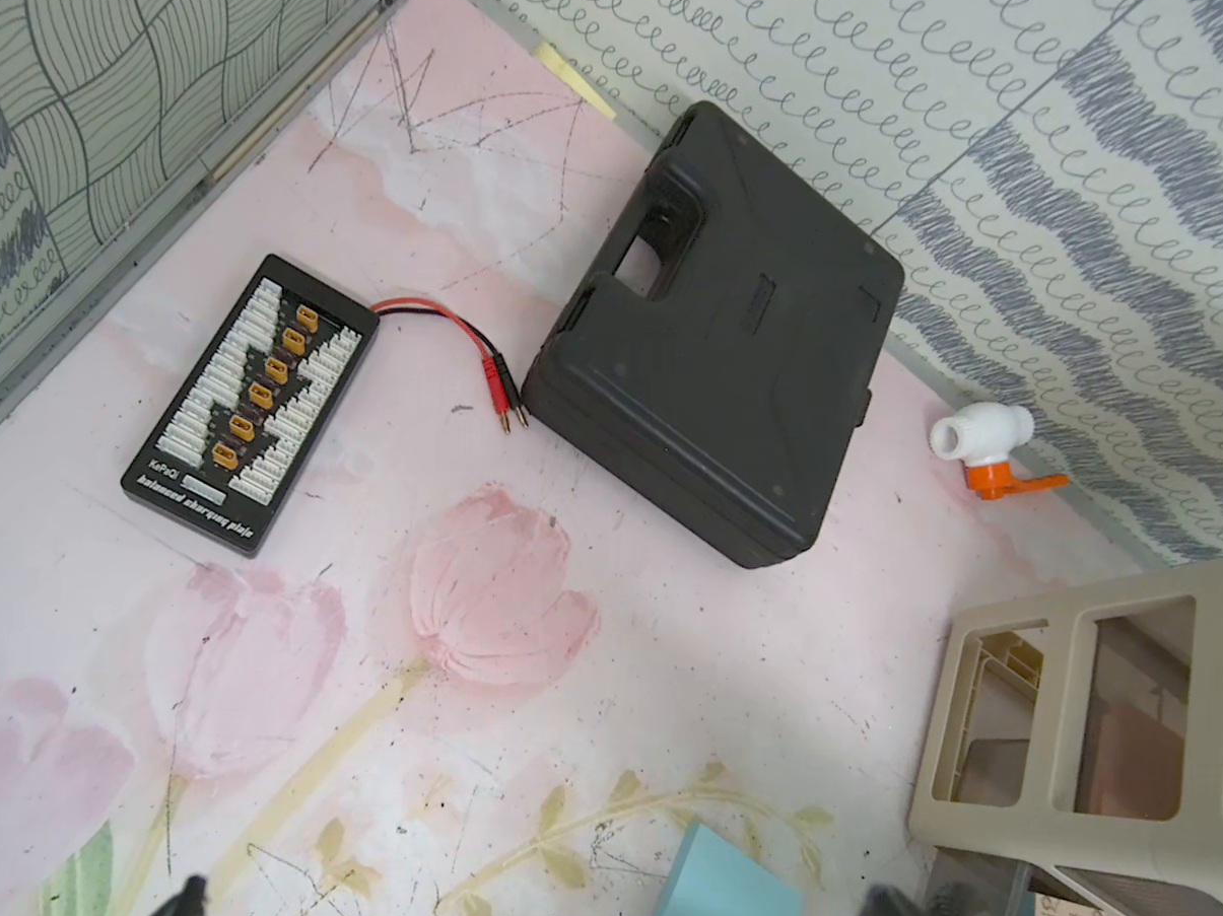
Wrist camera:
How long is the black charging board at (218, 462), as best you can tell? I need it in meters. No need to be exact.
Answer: Around 0.14 m
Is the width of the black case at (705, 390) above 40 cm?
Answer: Nope
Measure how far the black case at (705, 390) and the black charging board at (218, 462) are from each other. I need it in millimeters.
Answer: Around 260 mm
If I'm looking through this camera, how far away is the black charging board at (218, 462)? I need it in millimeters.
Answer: Around 337 mm
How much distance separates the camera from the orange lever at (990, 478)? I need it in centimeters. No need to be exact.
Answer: Around 51 cm
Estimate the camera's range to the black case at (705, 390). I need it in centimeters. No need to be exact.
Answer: Around 39 cm
